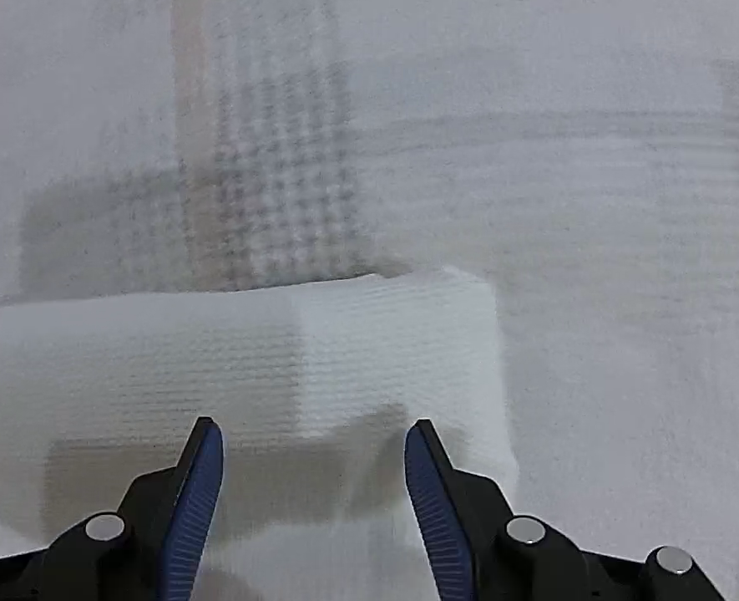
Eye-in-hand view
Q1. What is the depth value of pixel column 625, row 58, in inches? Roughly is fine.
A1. 7 in

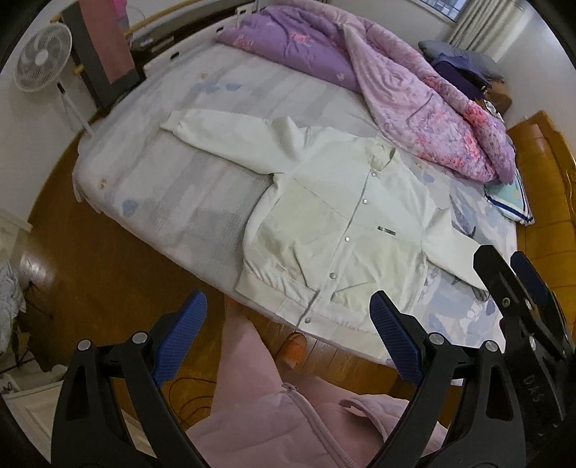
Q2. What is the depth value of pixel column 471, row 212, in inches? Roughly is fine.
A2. 28 in

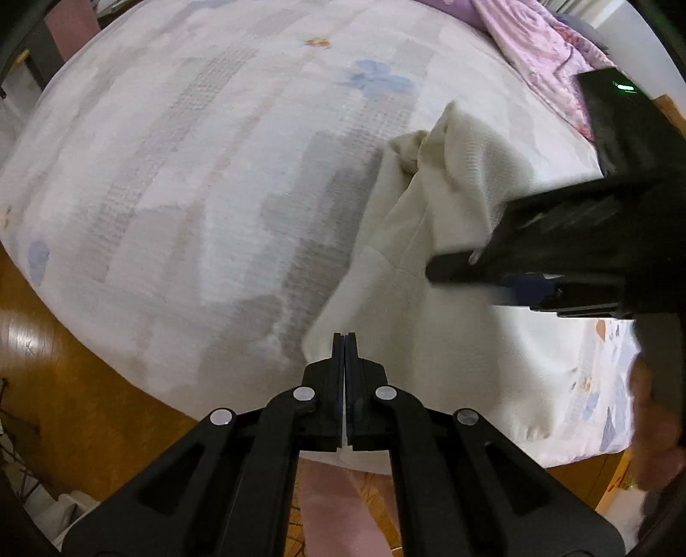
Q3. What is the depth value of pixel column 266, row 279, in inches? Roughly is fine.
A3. 8 in

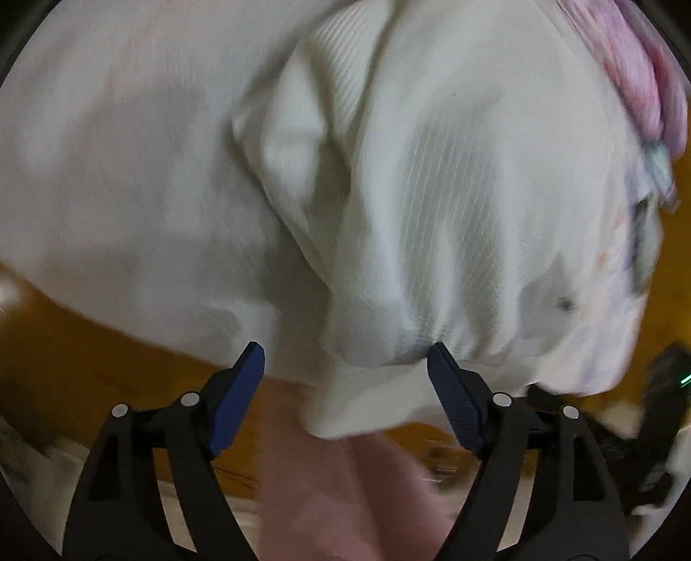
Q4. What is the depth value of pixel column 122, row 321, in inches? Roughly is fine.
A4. 5 in

